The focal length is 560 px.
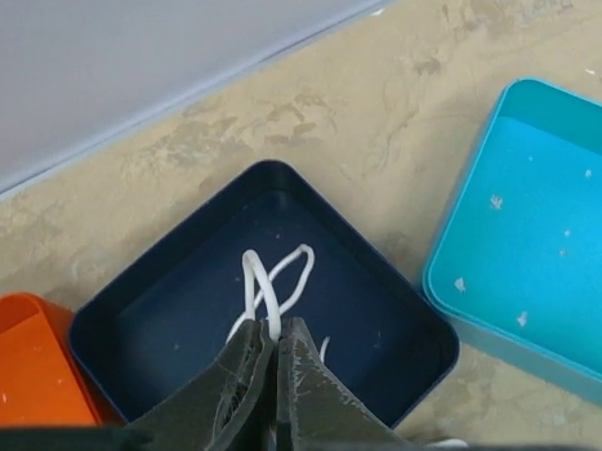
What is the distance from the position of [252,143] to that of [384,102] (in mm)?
114

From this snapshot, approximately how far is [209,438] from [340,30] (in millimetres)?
455

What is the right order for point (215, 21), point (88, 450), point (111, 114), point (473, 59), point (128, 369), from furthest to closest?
point (473, 59) → point (111, 114) → point (215, 21) → point (128, 369) → point (88, 450)

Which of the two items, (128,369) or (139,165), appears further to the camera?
(139,165)

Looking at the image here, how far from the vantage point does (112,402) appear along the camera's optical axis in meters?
0.323

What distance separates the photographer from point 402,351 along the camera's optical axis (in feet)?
1.269

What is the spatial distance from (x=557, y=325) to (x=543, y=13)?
0.896 feet

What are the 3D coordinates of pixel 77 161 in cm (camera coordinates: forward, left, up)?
(44.1, 17.7, 5.0)

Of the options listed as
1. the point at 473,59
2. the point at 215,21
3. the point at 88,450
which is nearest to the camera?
the point at 88,450

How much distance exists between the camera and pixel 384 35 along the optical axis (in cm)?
47.6

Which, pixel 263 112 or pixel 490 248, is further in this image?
pixel 263 112

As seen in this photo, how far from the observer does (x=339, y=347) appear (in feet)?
1.276

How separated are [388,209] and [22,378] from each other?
29.0 centimetres

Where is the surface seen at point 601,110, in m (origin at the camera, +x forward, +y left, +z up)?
(0.390, -0.213, 0.082)

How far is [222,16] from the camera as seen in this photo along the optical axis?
408 mm

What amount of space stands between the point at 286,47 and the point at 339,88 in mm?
59

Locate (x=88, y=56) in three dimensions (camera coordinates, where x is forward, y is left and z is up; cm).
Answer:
(37.3, 14.2, 11.3)

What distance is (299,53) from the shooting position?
471 mm

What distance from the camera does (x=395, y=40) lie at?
1.558 feet

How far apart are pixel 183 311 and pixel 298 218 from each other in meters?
0.108

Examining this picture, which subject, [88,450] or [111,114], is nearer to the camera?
[88,450]

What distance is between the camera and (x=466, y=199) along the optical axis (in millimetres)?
423

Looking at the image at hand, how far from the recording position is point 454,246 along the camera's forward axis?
41.1 centimetres
